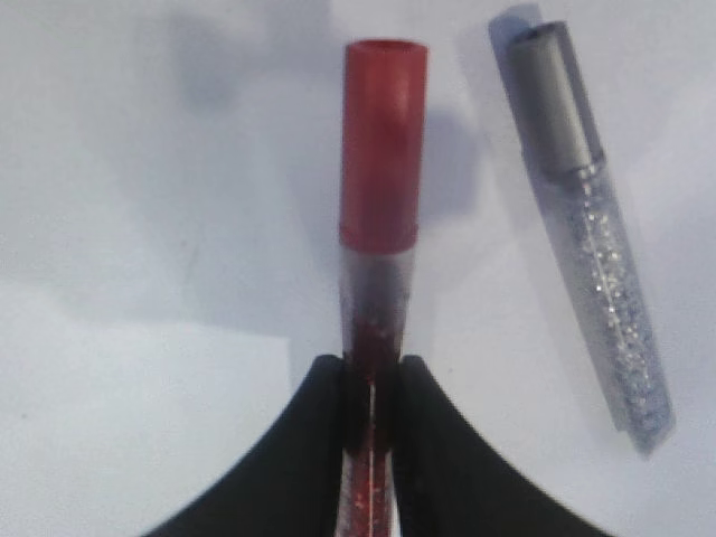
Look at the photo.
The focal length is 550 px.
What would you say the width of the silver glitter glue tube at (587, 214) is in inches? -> roughly 0.7 inches
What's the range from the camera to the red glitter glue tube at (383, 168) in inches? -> roughly 3.4 inches
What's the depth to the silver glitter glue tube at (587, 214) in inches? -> roughly 5.0 inches
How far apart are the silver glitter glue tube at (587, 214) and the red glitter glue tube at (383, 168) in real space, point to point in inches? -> roughly 2.5 inches
